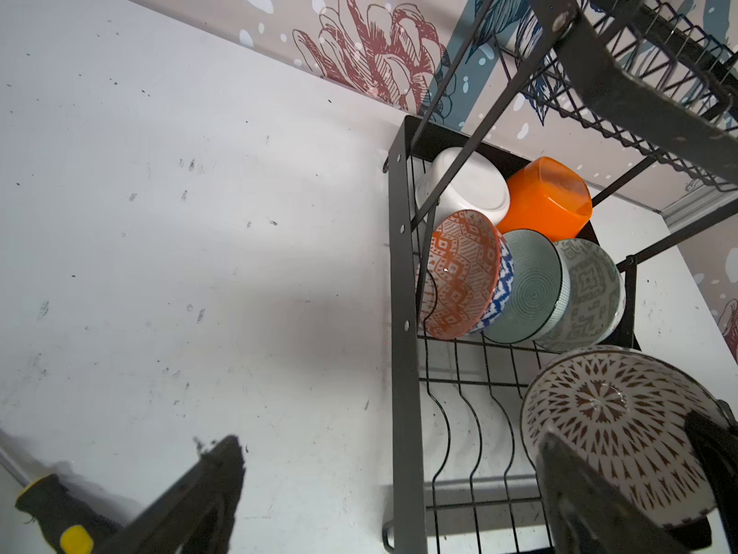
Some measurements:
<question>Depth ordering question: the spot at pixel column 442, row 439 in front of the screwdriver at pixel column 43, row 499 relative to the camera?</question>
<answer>No.</answer>
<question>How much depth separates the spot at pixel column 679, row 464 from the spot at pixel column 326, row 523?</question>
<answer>by 52 mm</answer>
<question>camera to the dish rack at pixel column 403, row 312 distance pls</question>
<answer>Close to 271 mm.</answer>
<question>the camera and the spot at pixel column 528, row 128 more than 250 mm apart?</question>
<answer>Yes.</answer>
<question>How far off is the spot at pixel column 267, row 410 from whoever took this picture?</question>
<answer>It's 256 mm away.</answer>
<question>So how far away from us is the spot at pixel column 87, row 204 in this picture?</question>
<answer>281 mm, roughly.</answer>
